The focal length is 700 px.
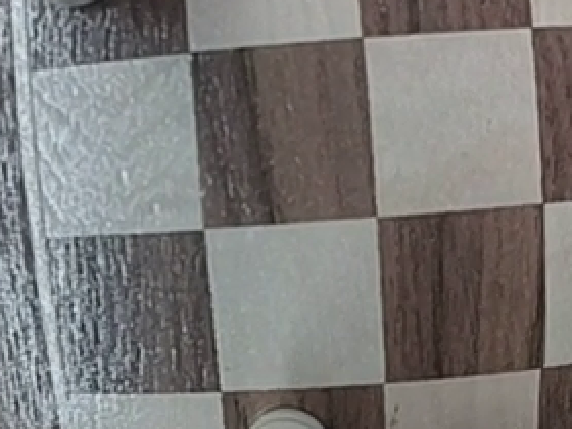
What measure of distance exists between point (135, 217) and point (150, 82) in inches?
0.93

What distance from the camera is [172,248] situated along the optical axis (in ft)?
0.40

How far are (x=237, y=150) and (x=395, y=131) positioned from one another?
0.03 meters

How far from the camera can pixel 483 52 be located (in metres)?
0.11

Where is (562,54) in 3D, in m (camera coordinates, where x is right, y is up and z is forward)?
(0.048, 0.027, 0.112)

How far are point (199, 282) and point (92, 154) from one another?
29 millimetres

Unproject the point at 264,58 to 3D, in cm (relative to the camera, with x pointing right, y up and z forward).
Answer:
(-0.4, 2.6, 11.5)

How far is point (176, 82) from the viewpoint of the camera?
0.383 ft

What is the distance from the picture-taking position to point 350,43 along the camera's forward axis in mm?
114

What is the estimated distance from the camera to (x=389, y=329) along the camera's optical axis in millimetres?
121

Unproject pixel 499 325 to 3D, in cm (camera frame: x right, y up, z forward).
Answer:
(3.8, -2.0, 12.0)

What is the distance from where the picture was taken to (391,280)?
0.394ft

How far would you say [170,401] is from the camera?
0.13 meters

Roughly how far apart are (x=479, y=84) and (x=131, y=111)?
0.06m

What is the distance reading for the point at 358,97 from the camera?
0.379 ft

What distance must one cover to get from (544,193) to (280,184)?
4.6 cm

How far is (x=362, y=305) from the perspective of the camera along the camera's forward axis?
12.1 cm

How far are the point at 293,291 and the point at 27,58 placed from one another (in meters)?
0.06
